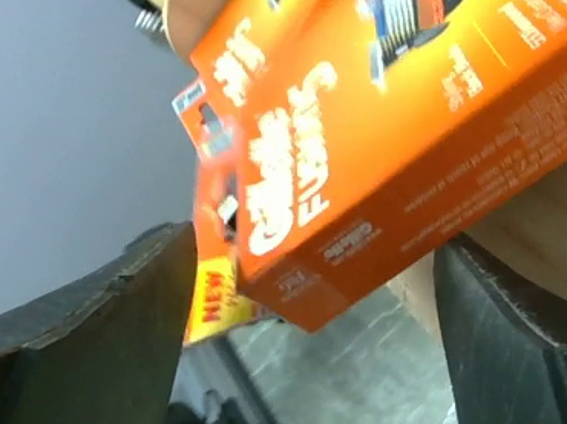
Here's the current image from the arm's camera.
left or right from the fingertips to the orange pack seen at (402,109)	right
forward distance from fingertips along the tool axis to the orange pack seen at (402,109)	0.011 metres
